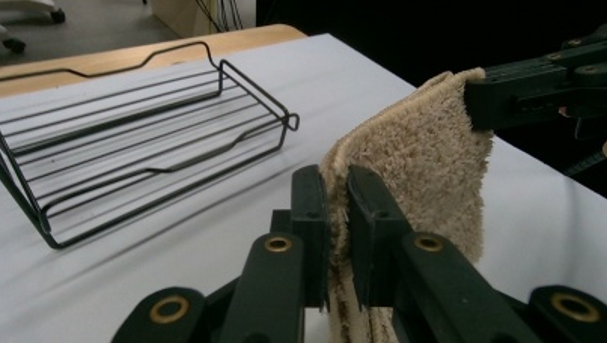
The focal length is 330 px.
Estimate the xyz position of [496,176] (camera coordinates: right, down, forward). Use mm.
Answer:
(210, 6, 358)

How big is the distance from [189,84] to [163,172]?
14.1cm

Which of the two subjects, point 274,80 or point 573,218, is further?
point 274,80

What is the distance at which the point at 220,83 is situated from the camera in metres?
0.359

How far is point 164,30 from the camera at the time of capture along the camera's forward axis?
1753mm

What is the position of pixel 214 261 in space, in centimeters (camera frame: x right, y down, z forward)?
(-6.2, 6.3, 22.8)

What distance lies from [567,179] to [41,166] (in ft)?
1.725

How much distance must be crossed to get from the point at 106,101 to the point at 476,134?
33.3 centimetres

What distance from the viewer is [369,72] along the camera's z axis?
19.19 inches

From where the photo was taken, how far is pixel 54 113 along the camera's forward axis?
30.0 cm

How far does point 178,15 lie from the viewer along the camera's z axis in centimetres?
168.5

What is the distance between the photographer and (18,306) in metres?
0.185

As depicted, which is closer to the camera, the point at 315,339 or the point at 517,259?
the point at 315,339

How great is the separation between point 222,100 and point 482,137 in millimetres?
281

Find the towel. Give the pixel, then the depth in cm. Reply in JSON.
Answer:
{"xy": [422, 164], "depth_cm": 13.3}

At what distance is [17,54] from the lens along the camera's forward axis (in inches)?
53.00

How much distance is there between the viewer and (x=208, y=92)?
0.372 m

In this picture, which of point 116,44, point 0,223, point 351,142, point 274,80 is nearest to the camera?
point 351,142
